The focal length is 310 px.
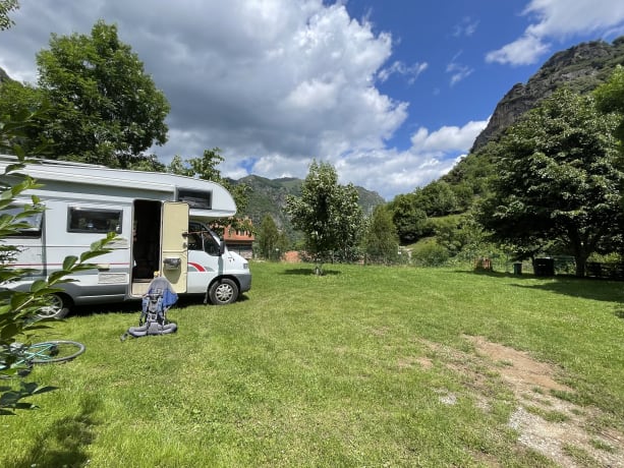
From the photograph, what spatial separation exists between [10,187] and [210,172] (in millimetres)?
15784

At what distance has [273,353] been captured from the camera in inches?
188

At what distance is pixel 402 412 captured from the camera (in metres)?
3.40

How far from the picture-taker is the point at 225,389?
12.0ft

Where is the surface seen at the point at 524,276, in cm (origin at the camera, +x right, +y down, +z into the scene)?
(1099, 221, 1705)

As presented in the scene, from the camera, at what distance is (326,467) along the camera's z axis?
2561mm

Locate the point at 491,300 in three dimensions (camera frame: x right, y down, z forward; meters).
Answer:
(5.29, 1.99, 9.69)

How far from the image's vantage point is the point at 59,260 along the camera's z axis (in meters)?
5.90

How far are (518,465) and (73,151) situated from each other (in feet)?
62.7

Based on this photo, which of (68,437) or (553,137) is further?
(553,137)

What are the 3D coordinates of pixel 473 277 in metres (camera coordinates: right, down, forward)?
(7.64, 2.07, 15.44)

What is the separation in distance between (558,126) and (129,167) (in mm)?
22417

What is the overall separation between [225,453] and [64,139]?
57.7ft

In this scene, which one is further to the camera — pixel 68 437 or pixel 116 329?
pixel 116 329

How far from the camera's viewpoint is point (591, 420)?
141 inches

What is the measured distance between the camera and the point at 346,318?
700 centimetres

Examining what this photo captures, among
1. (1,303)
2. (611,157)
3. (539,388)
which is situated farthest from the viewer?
(611,157)

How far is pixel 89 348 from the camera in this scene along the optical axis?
4.62 m

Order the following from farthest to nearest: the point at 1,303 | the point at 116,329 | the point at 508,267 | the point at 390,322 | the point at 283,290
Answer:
the point at 508,267, the point at 283,290, the point at 390,322, the point at 116,329, the point at 1,303

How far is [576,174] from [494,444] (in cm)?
1678

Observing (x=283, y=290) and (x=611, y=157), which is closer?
(x=283, y=290)

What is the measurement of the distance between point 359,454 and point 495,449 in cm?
127

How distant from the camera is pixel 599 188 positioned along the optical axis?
1546cm
